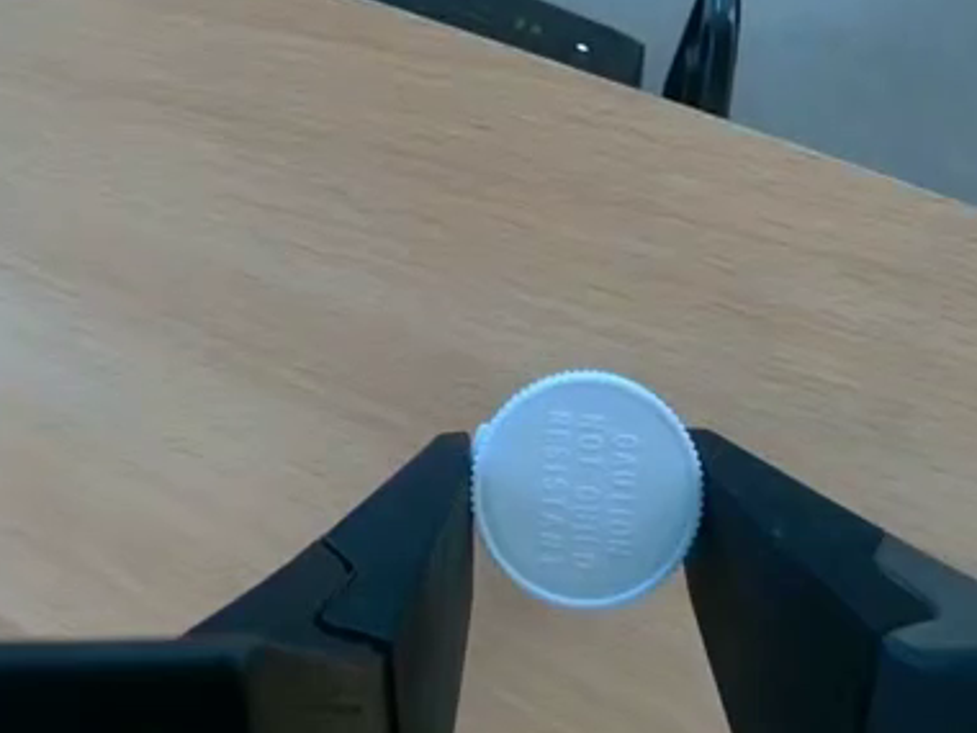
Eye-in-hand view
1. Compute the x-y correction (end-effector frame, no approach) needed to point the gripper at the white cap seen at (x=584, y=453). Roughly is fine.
2 millimeters left, 10 millimeters up.
